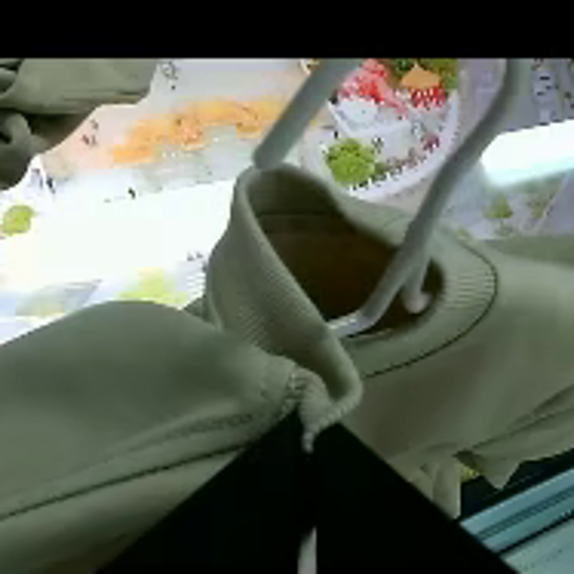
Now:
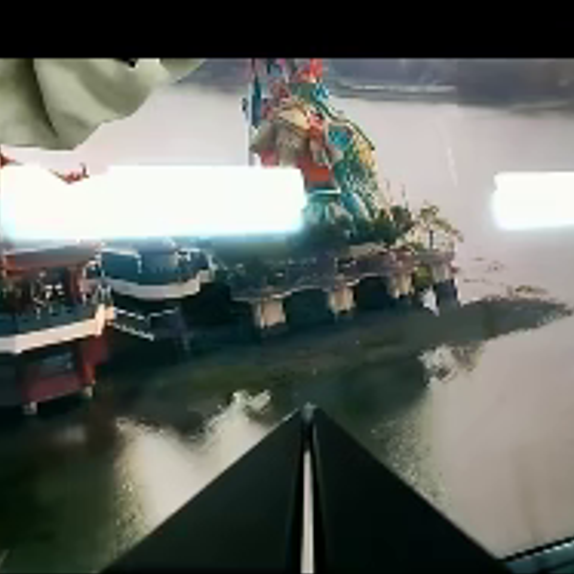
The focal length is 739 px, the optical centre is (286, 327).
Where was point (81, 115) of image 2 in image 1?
out of view
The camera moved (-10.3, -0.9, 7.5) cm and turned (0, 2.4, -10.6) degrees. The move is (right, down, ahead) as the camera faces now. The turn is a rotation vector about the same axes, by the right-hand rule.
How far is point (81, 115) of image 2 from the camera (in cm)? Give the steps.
In image 1: out of view, so can't triangulate
Depth by eye ≈ 47.8 cm
